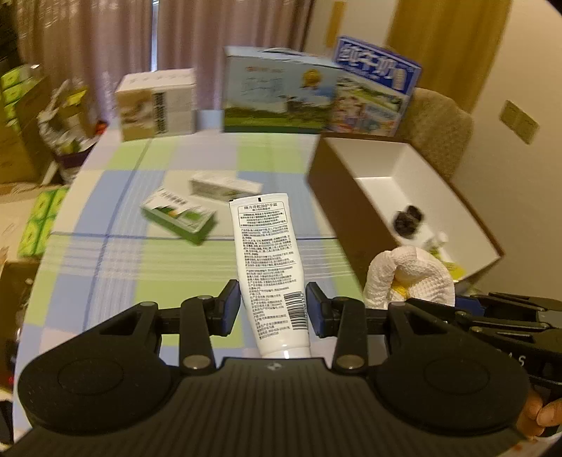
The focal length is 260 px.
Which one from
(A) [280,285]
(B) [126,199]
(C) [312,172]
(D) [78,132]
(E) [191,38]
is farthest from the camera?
(E) [191,38]

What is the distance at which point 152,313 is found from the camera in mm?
85

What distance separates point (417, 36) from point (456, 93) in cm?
30.4

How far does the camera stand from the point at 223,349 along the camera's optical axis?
294 millimetres

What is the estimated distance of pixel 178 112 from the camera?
0.530m

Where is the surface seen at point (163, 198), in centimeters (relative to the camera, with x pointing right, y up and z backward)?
(-18.1, 4.1, -40.2)

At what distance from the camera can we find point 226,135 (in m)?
0.611

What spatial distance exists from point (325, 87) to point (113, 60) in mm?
1306

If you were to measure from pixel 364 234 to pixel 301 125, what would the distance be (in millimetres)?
401

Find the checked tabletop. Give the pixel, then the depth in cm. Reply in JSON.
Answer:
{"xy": [183, 281], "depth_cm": 34.9}

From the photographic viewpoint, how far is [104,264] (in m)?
0.336

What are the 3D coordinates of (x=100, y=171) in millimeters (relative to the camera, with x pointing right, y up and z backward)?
(-370, 112, -460)

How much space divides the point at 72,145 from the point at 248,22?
41.89 inches

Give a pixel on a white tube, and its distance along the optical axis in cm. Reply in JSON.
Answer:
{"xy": [269, 267], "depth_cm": 16.0}

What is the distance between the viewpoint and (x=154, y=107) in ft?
1.638

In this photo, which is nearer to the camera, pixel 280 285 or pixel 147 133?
pixel 280 285

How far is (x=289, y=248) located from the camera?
0.551 ft

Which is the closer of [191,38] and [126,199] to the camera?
[126,199]

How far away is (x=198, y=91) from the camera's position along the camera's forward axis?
4.491 ft
